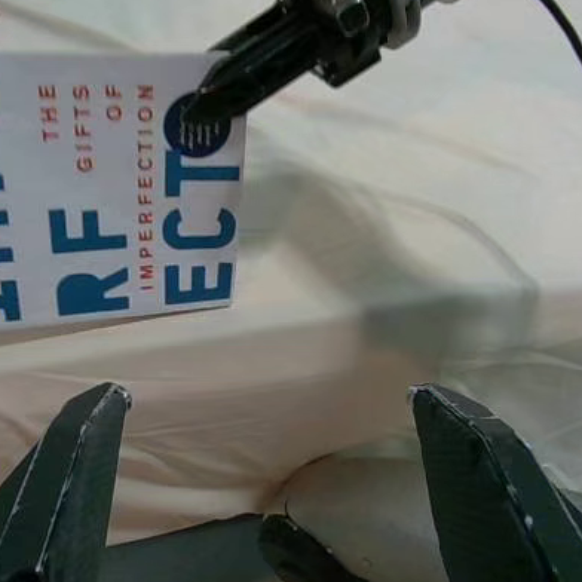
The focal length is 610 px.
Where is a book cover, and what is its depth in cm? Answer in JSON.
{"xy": [39, 193], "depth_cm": 27.9}
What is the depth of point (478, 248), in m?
0.40
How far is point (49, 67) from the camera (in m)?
0.26
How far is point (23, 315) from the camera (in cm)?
30.8
